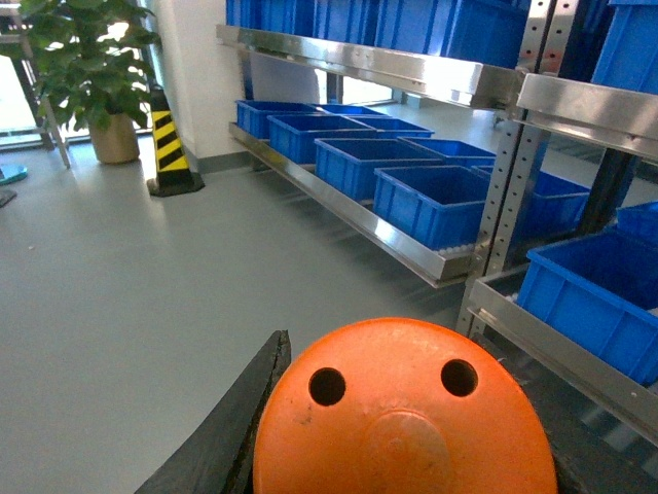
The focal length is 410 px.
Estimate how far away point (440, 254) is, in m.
1.283
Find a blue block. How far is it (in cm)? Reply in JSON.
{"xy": [348, 162], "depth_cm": 163.9}
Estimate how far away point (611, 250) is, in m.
1.269
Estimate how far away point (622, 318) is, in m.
0.869
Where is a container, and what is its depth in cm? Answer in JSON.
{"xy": [435, 203], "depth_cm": 127.0}
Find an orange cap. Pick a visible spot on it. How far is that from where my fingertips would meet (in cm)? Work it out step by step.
Where the fingertips would meet: at (369, 349), depth: about 10.1 cm
Orange cap: at (394, 406), depth: about 6.4 cm
Forward = object depth - fingertip depth = 6.4 - 10.1 = -3.7 cm
Right of the fingertips: about 0.1 cm
Down from the fingertips: about 0.0 cm
Total distance = sqrt(forward^2 + right^2 + down^2) = sqrt((-3.7)^2 + 0.1^2 + 0.0^2) = 3.7 cm
